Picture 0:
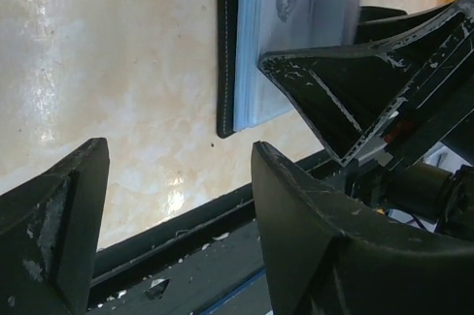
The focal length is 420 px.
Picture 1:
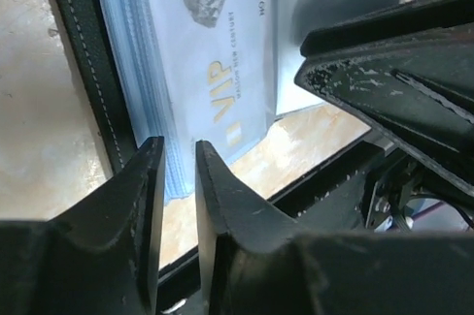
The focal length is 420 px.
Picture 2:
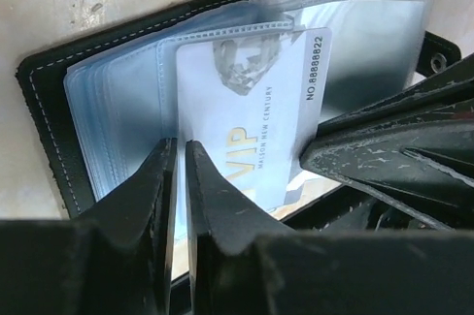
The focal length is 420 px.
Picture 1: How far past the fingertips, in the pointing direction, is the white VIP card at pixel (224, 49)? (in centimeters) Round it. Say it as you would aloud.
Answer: three centimetres
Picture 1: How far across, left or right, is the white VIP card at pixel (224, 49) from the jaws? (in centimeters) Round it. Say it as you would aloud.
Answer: two centimetres right
